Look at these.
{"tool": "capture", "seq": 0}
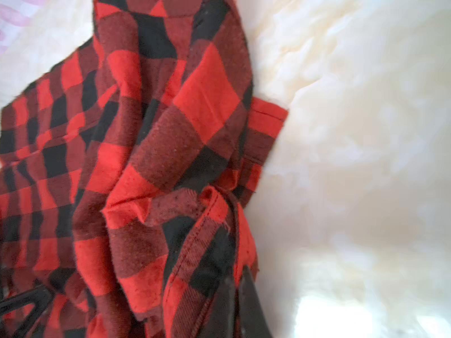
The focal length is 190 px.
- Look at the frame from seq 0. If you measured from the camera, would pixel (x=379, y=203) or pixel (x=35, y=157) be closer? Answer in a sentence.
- Comparing pixel (x=379, y=203) with pixel (x=35, y=157), the nearer to the camera is pixel (x=379, y=203).
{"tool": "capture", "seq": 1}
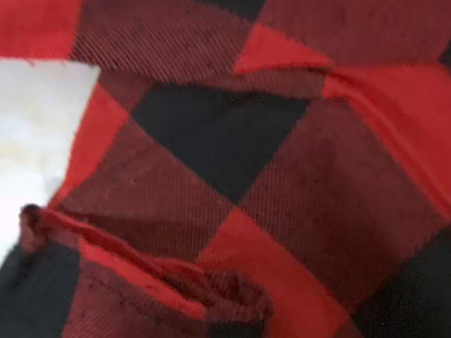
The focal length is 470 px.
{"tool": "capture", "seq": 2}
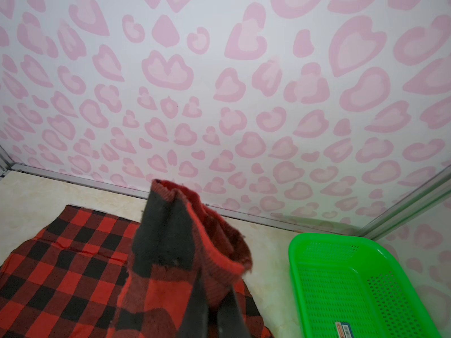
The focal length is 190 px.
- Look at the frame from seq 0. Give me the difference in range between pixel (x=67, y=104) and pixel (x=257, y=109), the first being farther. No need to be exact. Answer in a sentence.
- The depth offset of pixel (x=67, y=104) relative to pixel (x=257, y=109) is 0.13 m.
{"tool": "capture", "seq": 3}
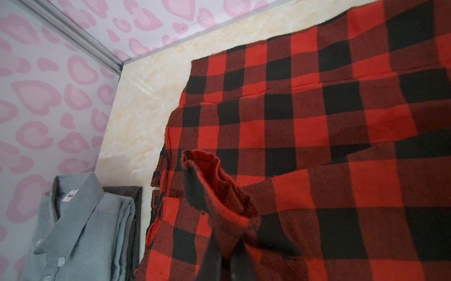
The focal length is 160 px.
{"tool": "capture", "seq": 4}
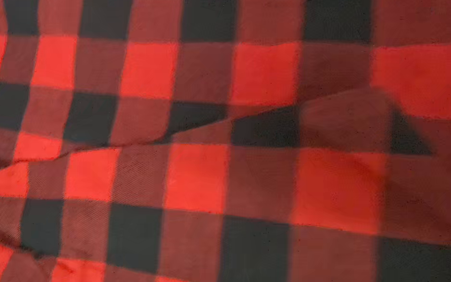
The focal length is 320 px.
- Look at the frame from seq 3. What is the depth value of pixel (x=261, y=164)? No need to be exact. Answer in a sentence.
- The depth of pixel (x=261, y=164) is 0.23 m.
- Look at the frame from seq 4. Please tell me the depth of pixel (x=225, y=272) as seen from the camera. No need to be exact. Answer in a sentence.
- Looking through the camera, pixel (x=225, y=272) is about 0.20 m away.
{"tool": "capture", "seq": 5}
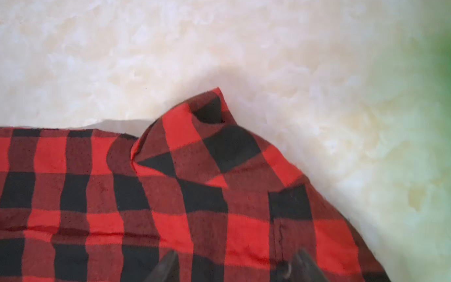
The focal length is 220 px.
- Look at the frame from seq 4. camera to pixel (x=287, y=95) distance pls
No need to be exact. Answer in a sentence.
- Along the camera's viewing axis, pixel (x=287, y=95) is 0.22 m out.
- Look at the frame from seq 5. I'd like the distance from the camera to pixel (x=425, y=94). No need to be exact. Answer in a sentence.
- Looking through the camera, pixel (x=425, y=94) is about 0.20 m away.
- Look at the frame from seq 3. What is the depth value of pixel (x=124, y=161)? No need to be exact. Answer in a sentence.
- The scene depth at pixel (x=124, y=161) is 0.34 m.
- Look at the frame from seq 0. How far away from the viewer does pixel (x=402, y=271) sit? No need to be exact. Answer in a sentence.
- The z-distance from the camera to pixel (x=402, y=271) is 0.10 m.
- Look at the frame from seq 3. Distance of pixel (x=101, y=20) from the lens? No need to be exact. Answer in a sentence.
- The estimated depth of pixel (x=101, y=20) from the camera is 0.39 m.
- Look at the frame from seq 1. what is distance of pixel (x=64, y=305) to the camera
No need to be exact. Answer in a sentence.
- The depth of pixel (x=64, y=305) is 0.12 m.
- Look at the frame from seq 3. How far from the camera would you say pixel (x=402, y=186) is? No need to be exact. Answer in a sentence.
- Judging by eye, pixel (x=402, y=186) is 0.16 m from the camera.
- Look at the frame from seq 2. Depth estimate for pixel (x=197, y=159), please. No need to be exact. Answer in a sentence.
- Pixel (x=197, y=159) lies at roughly 0.50 m from the camera.
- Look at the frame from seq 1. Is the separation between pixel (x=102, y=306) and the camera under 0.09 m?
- nope
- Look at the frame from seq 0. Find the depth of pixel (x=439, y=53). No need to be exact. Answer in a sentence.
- The estimated depth of pixel (x=439, y=53) from the camera is 0.10 m.
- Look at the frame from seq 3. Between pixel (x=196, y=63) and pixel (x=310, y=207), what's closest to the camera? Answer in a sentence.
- Comparing how far pixel (x=196, y=63) and pixel (x=310, y=207) are from the camera, the nearer is pixel (x=310, y=207).
